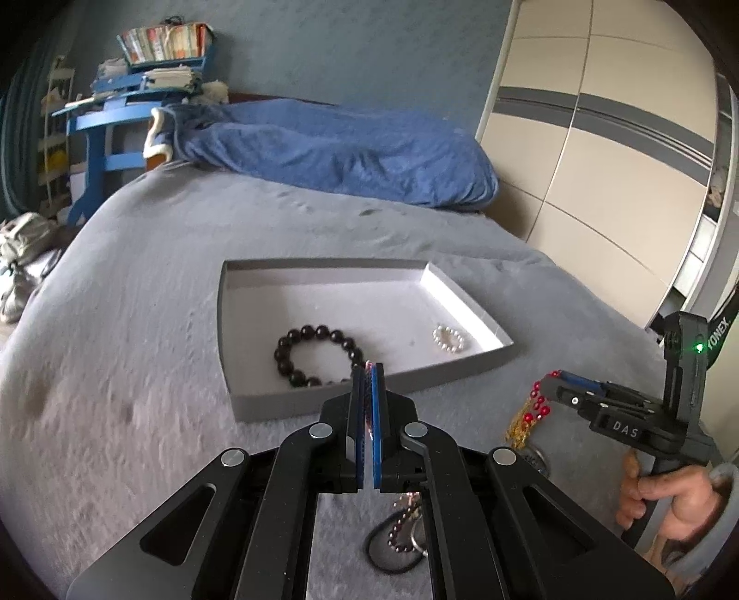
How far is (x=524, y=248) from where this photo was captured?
0.847m

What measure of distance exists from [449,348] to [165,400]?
0.281 m

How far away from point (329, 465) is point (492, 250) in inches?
30.40

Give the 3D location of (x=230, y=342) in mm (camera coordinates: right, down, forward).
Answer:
(-126, 33, 234)

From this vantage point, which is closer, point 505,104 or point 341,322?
point 341,322

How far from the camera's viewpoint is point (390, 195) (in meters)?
0.971

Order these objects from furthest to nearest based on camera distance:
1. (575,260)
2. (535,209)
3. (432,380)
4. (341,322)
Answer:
1. (535,209)
2. (575,260)
3. (341,322)
4. (432,380)

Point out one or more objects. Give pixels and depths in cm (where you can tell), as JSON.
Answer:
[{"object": "small pearl bracelet", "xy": [449, 339]}, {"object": "blue duvet", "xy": [332, 157], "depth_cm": 89.1}, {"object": "black bead bracelet", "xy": [313, 356]}, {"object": "bead chain", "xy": [397, 545]}]

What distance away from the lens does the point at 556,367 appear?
0.332m

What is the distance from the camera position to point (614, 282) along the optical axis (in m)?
0.963

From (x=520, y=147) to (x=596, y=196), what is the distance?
0.670m

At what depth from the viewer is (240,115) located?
92.1 cm

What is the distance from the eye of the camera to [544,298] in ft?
1.737

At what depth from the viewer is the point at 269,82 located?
1184 mm

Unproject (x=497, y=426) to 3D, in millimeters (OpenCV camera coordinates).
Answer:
(119, 114, 230)

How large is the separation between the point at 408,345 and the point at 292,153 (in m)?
0.847

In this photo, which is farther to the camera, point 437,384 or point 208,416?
point 437,384

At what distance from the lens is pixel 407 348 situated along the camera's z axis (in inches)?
11.63
